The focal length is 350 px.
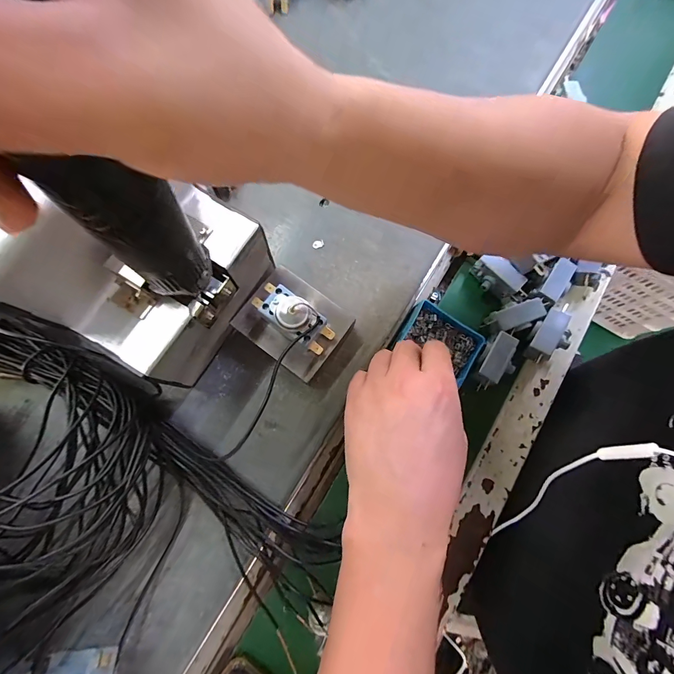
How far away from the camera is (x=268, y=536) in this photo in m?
0.256

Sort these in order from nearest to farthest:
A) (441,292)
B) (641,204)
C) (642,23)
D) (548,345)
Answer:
1. (641,204)
2. (548,345)
3. (441,292)
4. (642,23)

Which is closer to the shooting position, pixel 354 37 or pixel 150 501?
pixel 150 501

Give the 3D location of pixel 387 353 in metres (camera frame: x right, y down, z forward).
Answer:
(0.038, 0.013, 0.261)

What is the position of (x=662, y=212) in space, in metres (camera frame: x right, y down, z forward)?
(0.179, -0.069, 0.191)

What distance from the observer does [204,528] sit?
267 mm

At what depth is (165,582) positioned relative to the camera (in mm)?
256

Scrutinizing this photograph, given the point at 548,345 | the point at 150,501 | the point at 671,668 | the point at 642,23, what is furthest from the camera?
the point at 642,23

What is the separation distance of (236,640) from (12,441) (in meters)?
0.241

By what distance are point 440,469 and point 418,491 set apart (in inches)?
0.80

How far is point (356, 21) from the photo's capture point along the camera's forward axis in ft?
1.262

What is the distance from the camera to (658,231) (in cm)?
19.5

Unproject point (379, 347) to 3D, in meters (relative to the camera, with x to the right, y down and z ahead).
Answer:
(0.037, 0.009, 0.307)

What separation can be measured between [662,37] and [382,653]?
0.765m

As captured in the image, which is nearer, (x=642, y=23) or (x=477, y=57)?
(x=477, y=57)

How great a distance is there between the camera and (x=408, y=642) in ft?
0.573

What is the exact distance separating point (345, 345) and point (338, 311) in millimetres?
36

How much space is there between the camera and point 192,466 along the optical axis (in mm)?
264

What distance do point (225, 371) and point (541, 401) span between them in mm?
295

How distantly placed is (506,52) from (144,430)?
1.746 feet

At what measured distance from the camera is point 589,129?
19.2cm

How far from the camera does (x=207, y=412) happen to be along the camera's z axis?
0.288 metres

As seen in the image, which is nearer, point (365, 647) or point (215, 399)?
point (365, 647)
